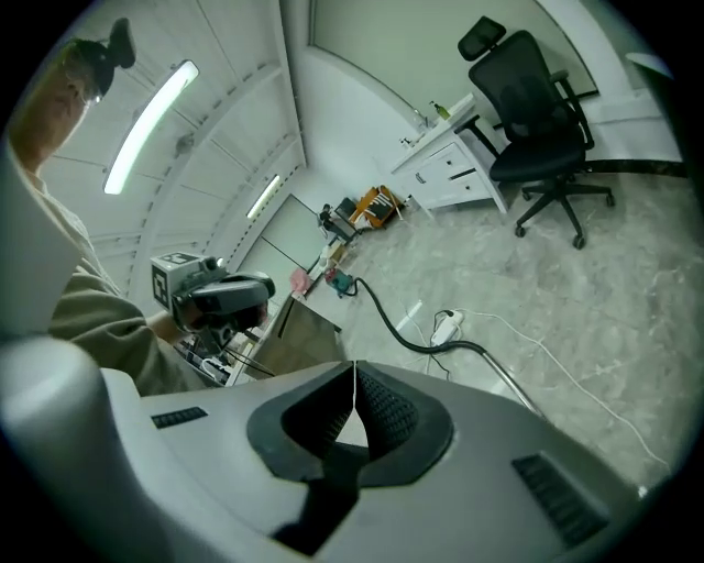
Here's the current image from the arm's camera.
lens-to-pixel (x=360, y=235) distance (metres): 4.71
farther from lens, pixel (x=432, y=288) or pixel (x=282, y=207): pixel (x=282, y=207)
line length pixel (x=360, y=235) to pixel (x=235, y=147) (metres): 3.59
